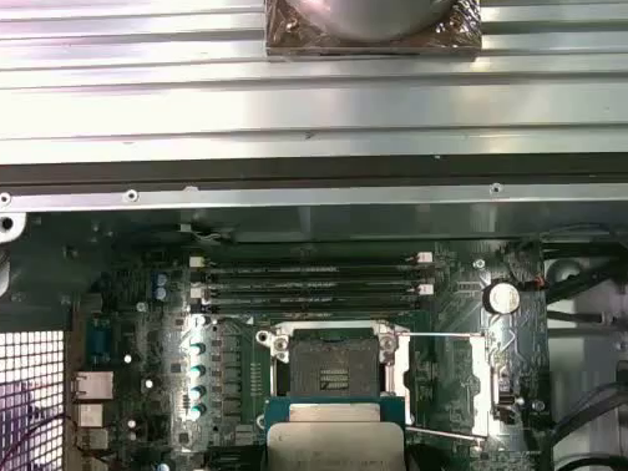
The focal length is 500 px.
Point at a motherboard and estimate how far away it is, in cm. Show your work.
Pixel: (195, 333)
Endpoints: (75, 374), (548, 381)
Size in pixels = sqrt((548 - 75)**2 + (381 - 374)**2) = 473 px
Physical size ~ 30.3 cm
Depth = focal length * physical size / size in pixels = 500 * 30.3 / 473 = 32.0 cm
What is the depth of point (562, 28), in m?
0.367
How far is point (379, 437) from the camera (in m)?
0.154
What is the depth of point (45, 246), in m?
0.229
